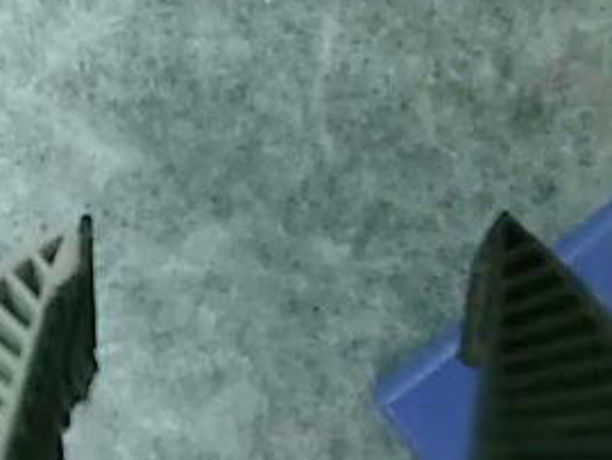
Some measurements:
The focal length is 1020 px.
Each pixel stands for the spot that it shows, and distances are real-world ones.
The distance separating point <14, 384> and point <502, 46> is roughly 92 mm.
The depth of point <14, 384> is 96 mm.
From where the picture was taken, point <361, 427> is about 158 mm away.
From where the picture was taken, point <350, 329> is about 157 mm away.
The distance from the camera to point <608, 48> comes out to 157 mm.
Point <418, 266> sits 157 mm from the camera.
